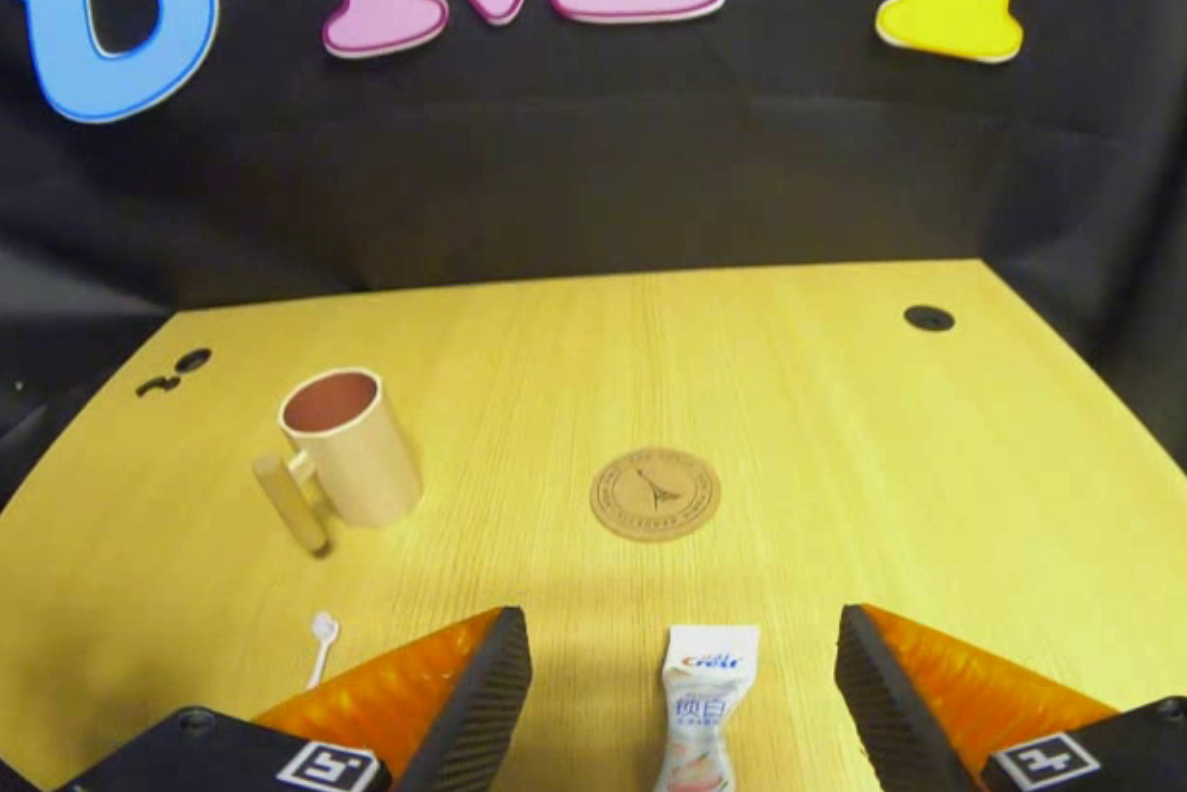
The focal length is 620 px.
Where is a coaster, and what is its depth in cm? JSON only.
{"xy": [655, 493], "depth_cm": 42.4}
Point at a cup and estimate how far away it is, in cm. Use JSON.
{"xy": [352, 450], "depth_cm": 34.7}
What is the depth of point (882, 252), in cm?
70.0
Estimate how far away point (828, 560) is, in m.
0.359
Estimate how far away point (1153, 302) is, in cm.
59.8
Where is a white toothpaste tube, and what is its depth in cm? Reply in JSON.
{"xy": [698, 742], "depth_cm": 23.8}
